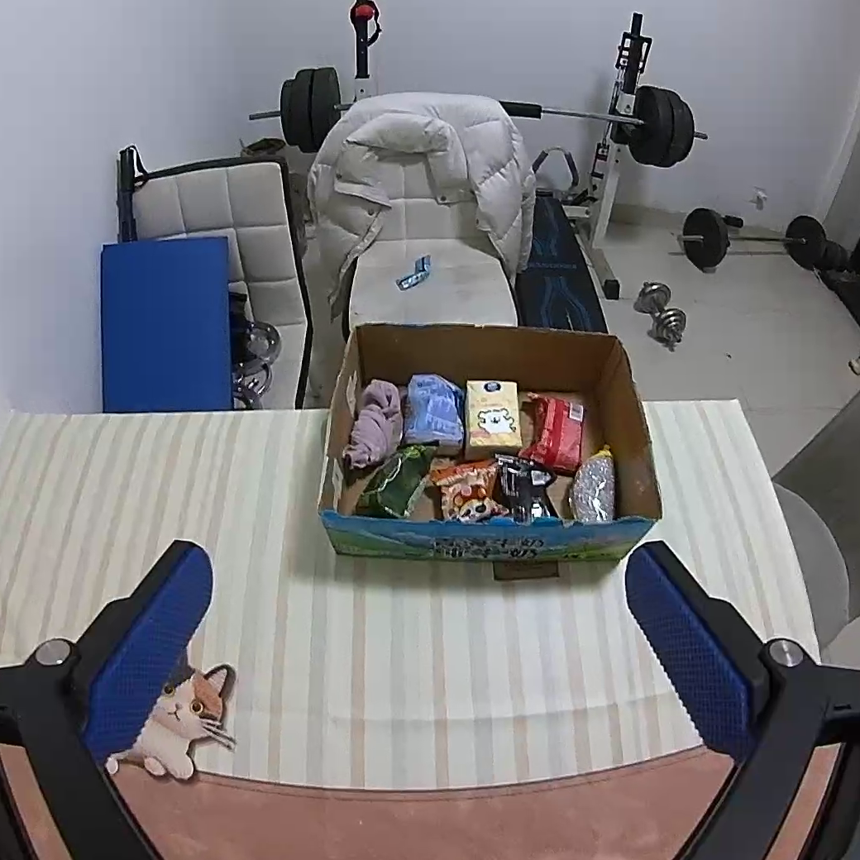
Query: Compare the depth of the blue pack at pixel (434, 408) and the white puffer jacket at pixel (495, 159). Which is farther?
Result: the white puffer jacket
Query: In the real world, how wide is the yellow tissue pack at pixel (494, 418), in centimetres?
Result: approx. 6.3 centimetres
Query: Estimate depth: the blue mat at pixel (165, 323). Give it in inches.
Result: approx. 36.2 inches
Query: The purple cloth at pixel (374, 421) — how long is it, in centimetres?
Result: approx. 10.5 centimetres
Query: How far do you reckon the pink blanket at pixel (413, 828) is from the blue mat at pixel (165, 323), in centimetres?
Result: approx. 92.6 centimetres
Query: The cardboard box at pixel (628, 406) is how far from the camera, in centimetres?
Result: approx. 53.4 centimetres
